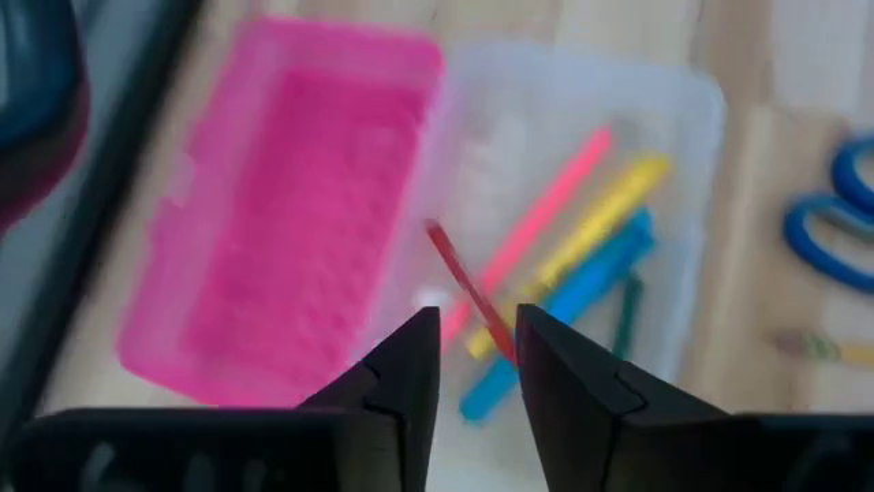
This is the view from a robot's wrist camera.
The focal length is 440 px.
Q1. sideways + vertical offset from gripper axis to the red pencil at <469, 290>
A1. Right: 0.2 inches / down: 1.6 inches.

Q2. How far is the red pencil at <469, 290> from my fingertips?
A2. 4.6 inches.

